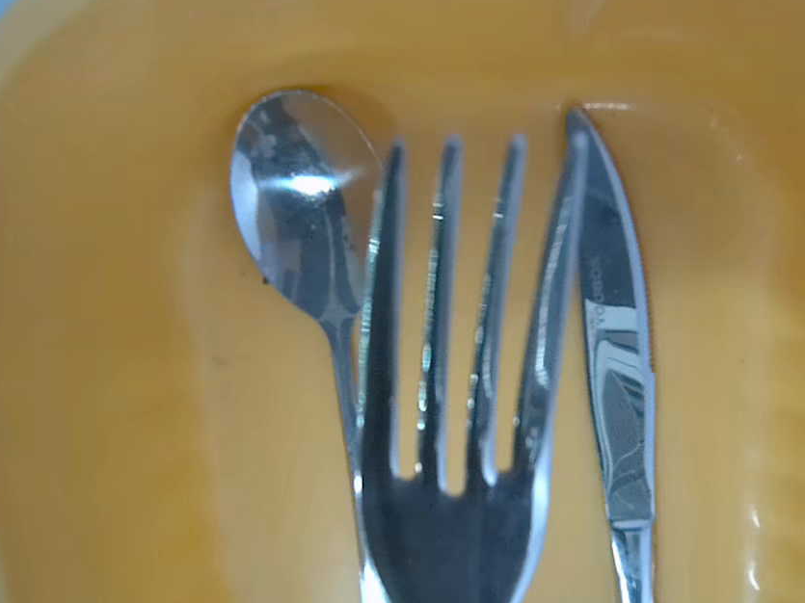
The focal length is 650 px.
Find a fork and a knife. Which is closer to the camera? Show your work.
Fork: pixel (450, 586), depth ≈ 8.3 cm
Knife: pixel (617, 328), depth ≈ 15.4 cm
Depths: 8.3 < 15.4
Answer: fork
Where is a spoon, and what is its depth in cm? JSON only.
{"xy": [303, 160], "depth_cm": 12.9}
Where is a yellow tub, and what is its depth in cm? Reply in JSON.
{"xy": [154, 393], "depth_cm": 14.4}
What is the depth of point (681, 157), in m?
0.147
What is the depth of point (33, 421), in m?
0.110
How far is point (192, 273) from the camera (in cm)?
15.2
